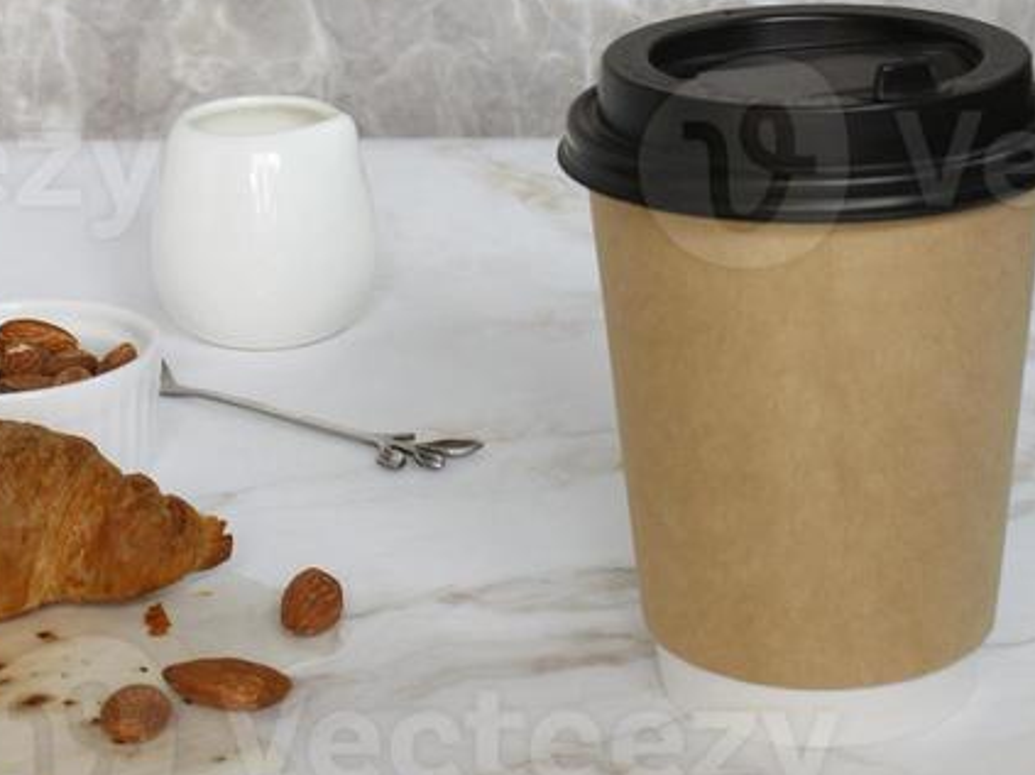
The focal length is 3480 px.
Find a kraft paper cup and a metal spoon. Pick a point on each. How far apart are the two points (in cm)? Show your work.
Kraft paper cup: pixel (820, 348), depth ~ 60.9 cm
Metal spoon: pixel (378, 441), depth ~ 76.8 cm
Offset in the image plane ~ 8.8 cm
Depth offset = 76.8 - 60.9 = 15.9 cm
Distance = sqrt(offset in the image plane**2 + depth offset**2) = sqrt(8.8**2 + 15.9**2) = 18.2 cm
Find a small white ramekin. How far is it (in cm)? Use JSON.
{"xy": [57, 409], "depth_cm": 73.7}
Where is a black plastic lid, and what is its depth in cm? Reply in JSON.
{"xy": [816, 116], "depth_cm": 59.2}
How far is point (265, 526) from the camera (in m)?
0.732
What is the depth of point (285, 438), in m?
0.781
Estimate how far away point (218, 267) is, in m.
0.826
